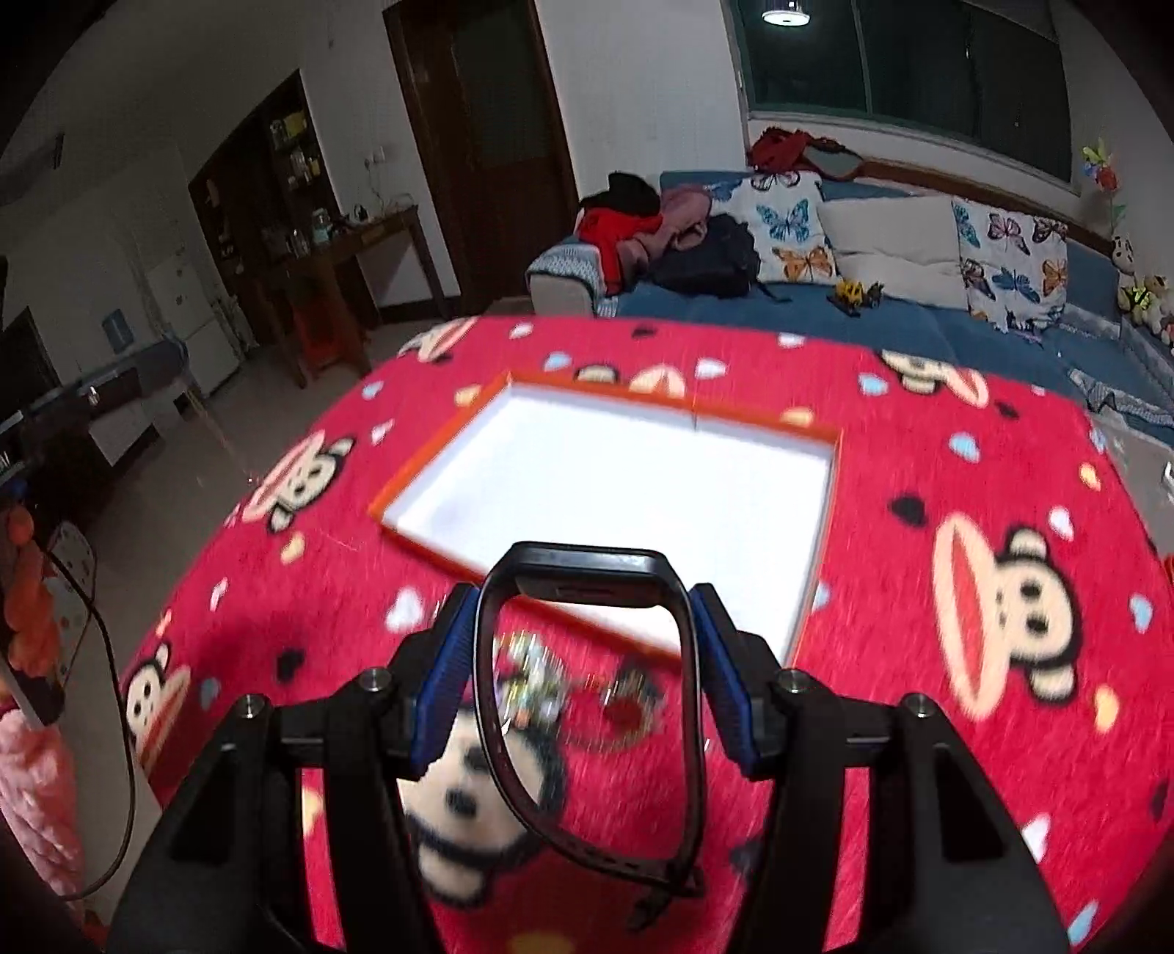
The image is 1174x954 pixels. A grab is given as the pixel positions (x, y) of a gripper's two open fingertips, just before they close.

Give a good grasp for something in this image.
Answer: [[791, 575], [832, 586]]

